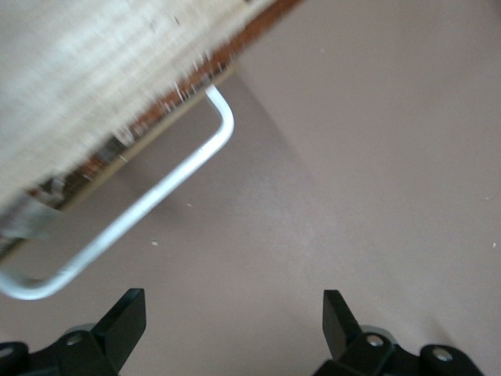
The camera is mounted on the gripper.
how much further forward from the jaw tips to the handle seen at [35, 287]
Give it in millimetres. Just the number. 32
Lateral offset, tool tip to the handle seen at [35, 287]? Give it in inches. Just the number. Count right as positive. -5.2
